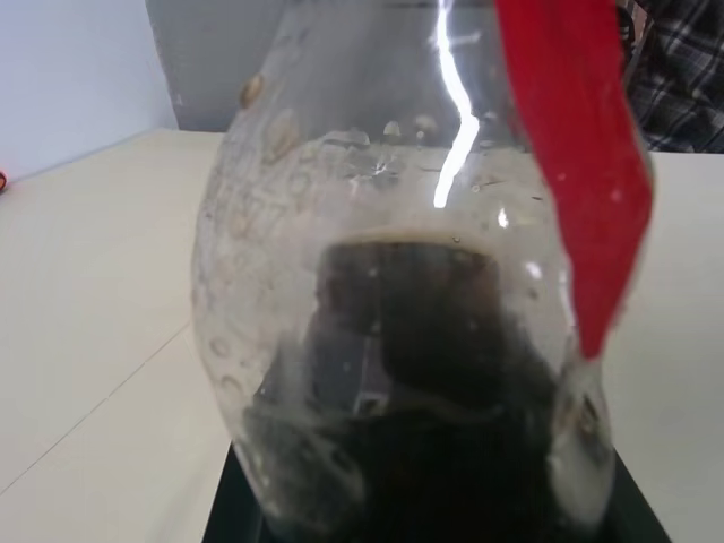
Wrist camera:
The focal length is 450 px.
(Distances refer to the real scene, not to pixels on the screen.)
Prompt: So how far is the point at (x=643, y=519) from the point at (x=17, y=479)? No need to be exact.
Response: approximately 24 cm

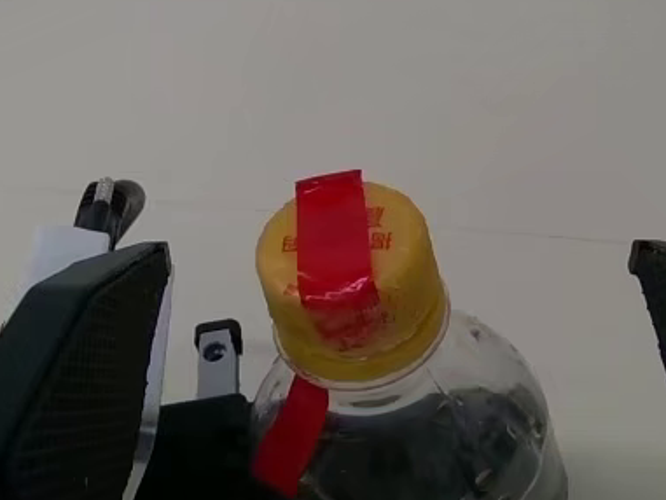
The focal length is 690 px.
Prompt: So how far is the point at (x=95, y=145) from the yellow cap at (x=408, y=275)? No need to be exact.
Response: approximately 40 cm

